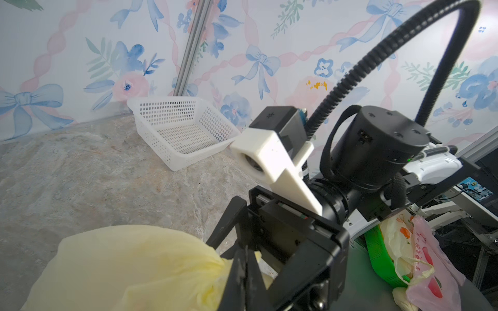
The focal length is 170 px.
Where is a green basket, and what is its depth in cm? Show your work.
Position in the image: (382, 264)
Opposite edges: (371, 265), (390, 257)
Size in the image = √((390 - 371)² + (265 - 257)²) = 21 px
Physical size ≈ 8.5 cm
Depth = focal length · physical size / size in the image = 170 · 8.5 / 21 = 68.8 cm
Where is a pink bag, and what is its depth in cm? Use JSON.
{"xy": [433, 294], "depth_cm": 59.7}
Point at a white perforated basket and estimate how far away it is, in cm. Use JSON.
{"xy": [182, 126], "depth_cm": 73.4}
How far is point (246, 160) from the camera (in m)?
0.113
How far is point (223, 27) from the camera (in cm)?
68.1
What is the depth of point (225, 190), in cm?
61.2
